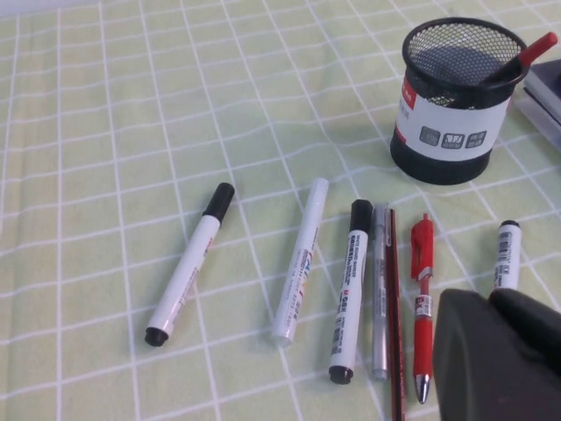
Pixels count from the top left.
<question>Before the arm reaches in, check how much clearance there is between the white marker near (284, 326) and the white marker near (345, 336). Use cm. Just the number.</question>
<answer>2.2</answer>
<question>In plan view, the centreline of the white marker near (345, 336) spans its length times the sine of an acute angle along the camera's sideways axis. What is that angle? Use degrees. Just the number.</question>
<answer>13</answer>
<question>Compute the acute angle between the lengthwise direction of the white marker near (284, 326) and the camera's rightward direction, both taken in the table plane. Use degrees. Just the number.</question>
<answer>77</answer>
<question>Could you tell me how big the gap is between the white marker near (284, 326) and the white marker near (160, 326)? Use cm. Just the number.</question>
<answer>5.8</answer>
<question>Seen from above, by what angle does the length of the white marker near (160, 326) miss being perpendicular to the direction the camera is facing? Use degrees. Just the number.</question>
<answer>74</answer>
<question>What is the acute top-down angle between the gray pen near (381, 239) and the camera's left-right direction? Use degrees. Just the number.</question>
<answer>82</answer>
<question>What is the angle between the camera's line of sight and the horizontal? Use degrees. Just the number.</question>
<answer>50</answer>
